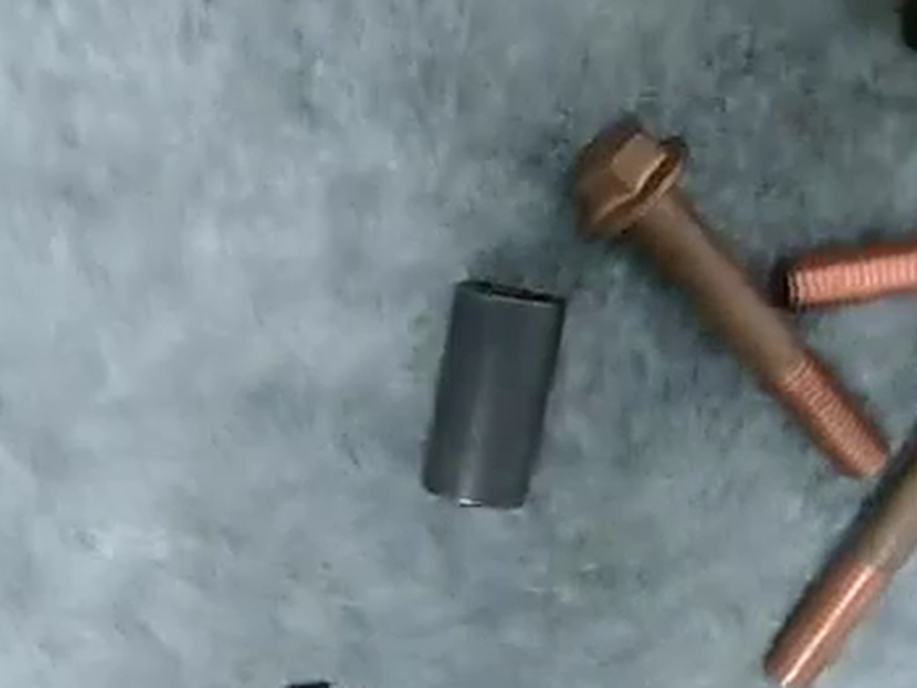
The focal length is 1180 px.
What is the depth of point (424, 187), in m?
0.191
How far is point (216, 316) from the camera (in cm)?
19.5
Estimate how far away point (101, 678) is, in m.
0.213
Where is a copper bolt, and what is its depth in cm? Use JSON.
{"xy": [626, 169], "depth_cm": 17.8}
